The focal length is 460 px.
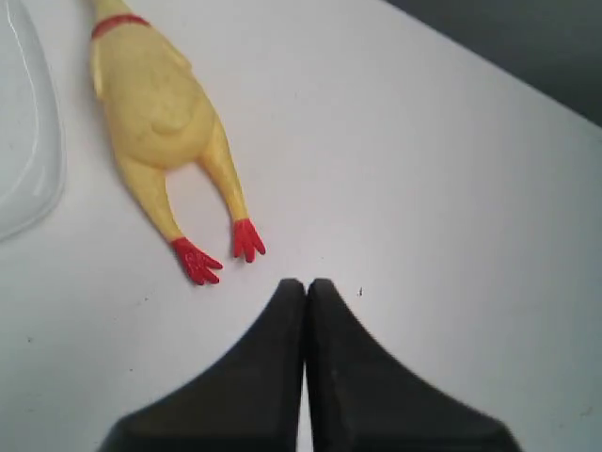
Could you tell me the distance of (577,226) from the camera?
17.87 inches

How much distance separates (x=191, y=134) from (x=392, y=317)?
22.1 cm

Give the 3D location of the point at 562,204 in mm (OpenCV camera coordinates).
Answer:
(258, -2, 459)

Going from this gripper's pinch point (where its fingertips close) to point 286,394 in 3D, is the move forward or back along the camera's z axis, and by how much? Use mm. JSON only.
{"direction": "back", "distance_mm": 55}

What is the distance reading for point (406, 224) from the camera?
1.379ft

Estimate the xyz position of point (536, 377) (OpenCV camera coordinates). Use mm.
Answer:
(202, 145, 399)

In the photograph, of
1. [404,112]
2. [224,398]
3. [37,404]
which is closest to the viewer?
[224,398]

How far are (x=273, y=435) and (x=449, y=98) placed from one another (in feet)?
1.54

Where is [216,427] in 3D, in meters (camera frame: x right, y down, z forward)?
(-0.010, 0.025, 0.054)

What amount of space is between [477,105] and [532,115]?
0.204 ft

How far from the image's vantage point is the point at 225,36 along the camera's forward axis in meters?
0.45

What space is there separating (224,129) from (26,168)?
0.16 meters

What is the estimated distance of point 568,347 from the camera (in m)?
0.41

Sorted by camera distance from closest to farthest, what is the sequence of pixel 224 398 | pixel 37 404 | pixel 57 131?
pixel 224 398 < pixel 37 404 < pixel 57 131

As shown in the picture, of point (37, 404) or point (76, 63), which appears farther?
point (76, 63)

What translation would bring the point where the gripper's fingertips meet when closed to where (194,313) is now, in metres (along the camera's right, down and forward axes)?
(-0.084, 0.049, 0.242)

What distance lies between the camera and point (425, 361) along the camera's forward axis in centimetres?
38.5

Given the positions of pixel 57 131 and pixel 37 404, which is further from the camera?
pixel 57 131

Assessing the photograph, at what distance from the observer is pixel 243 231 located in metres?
0.37

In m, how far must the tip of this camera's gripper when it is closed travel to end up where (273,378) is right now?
0.05

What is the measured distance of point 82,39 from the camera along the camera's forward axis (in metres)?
0.42

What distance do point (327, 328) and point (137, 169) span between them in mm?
305

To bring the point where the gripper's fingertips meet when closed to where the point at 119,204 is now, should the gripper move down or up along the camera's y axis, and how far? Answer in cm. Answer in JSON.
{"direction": "up", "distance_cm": 3.6}

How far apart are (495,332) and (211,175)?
0.28 m

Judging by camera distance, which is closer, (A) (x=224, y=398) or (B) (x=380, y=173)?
(A) (x=224, y=398)

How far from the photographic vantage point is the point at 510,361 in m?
0.40

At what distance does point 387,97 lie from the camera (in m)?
0.46
